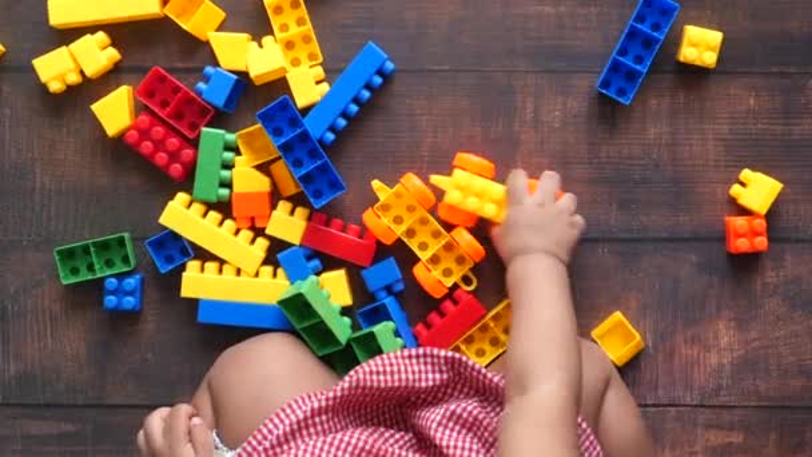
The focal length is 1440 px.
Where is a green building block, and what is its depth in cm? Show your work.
Position in the image: (315, 317)
Opposite edges: (291, 286), (341, 348)
Size in the image = sqrt((341 - 291)^2 + (348 - 286)^2) = 80 px
Physical size ≈ 6.4 cm
Depth = focal length * physical size / size in the image = 1440 * 6.4 / 80 = 115.2 cm
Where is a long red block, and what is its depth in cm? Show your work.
Position in the image: (339, 239)
Opposite edges: (306, 227), (374, 253)
Size in the image = sqrt((374 - 306)^2 + (253 - 227)^2) = 73 px
Physical size ≈ 6.0 cm
Depth = focal length * physical size / size in the image = 1440 * 6.0 / 73 = 118.4 cm
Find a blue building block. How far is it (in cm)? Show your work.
Position in the image: (349, 92)
Opposite edges: (314, 135), (382, 50)
Size in the image = sqrt((382 - 314)^2 + (135 - 50)^2) = 109 px
Physical size ≈ 9.0 cm
Depth = focal length * physical size / size in the image = 1440 * 9.0 / 109 = 118.9 cm
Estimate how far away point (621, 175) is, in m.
1.21
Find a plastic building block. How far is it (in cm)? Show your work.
Position in the image: (301, 153)
Opposite edges: (270, 104), (331, 199)
Size in the image = sqrt((331 - 270)^2 + (199 - 104)^2) = 113 px
Physical size ≈ 9.2 cm
Depth = focal length * physical size / size in the image = 1440 * 9.2 / 113 = 117.2 cm
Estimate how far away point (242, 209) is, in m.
1.20
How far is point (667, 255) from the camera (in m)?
1.21
